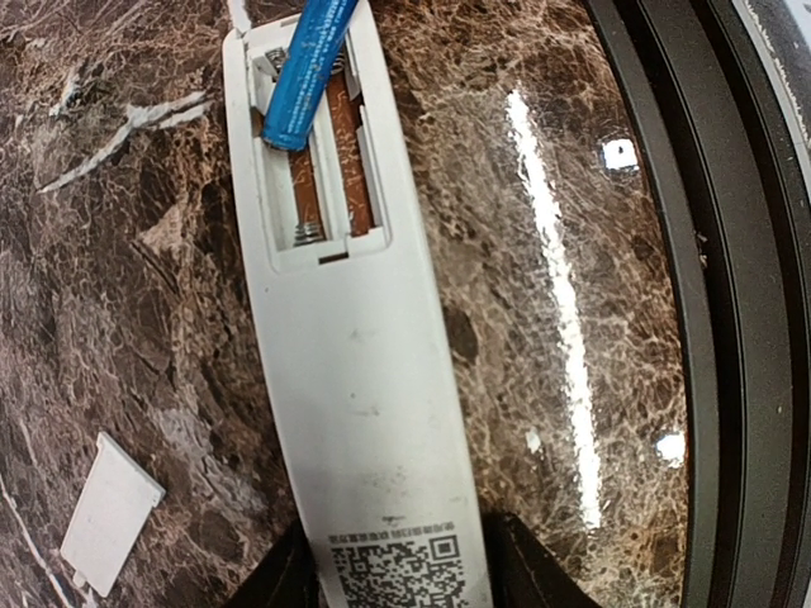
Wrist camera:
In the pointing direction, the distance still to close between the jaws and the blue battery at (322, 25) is 0.03 m.
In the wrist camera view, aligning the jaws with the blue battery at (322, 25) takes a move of 0.02 m left and 0.11 m up.
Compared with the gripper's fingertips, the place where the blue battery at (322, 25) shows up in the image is higher.
